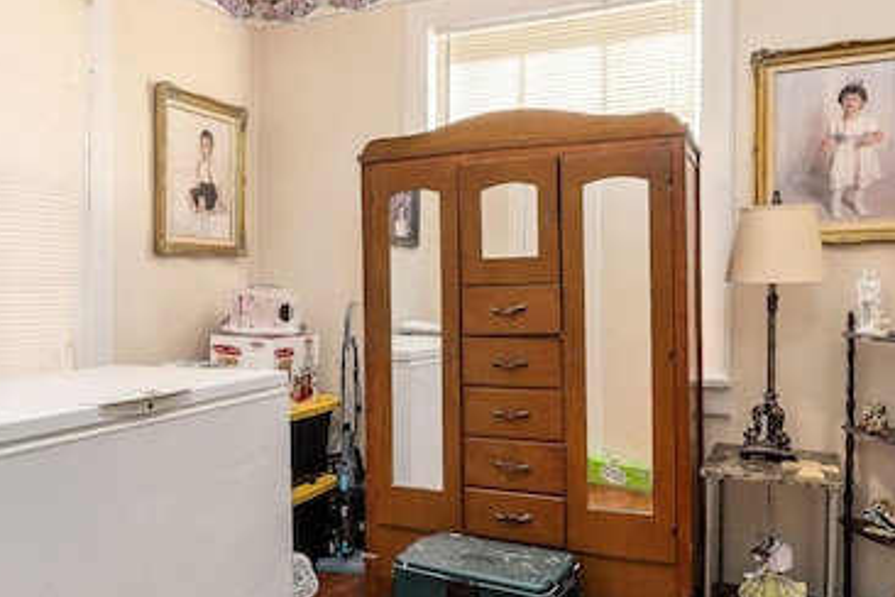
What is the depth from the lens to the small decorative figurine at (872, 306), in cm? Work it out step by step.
Edges: (866, 269), (874, 335)
Physical size across the line of sight ~ 21.3 cm
Apparent size = sqrt((874 - 866)**2 + (335 - 269)**2) = 66 px
Focal length ~ 820 px
Distance = focal length * physical size / apparent size = 820 * 21.3 / 66 = 264.6 cm
